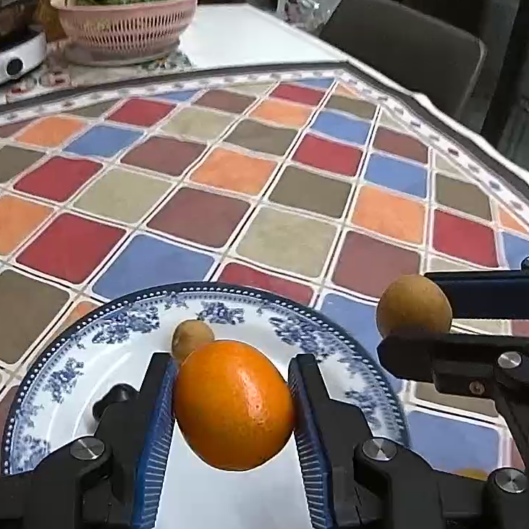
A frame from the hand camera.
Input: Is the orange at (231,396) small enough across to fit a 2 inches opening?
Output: Yes
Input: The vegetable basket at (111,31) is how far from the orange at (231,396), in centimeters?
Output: Around 60.8 centimeters, point to point.
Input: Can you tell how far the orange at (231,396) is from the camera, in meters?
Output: Its depth is about 0.096 meters.
